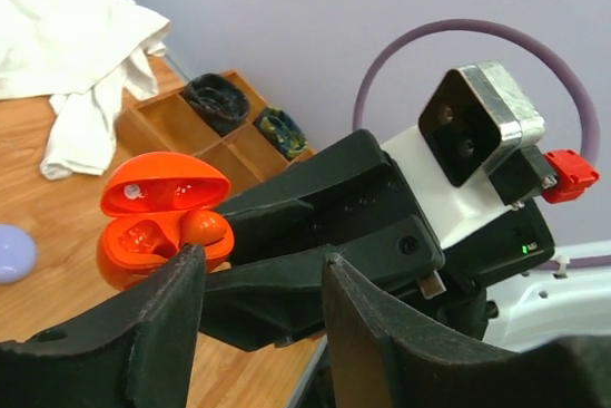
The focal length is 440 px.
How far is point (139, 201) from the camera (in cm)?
15.0
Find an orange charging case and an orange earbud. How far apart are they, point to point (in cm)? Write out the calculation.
Orange charging case: at (159, 196), depth ≈ 15.3 cm
Orange earbud: at (204, 226), depth ≈ 15.3 cm
Difference across the image ≈ 1.9 cm
Depth difference = 15.3 − 15.3 = 0.0 cm
Distance = √(difference across the image² + depth difference²) = √(1.9² + 0.0²) = 1.9 cm
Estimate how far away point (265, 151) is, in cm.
62.8
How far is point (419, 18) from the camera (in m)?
0.577
